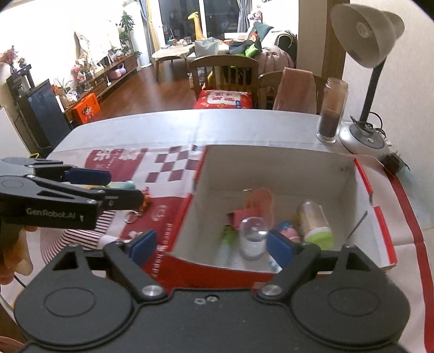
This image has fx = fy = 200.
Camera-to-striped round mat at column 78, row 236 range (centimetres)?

34.5 cm

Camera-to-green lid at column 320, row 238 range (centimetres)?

24.4 cm

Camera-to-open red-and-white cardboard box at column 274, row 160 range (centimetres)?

33.8 cm

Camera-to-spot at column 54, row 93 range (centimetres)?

181.1 cm

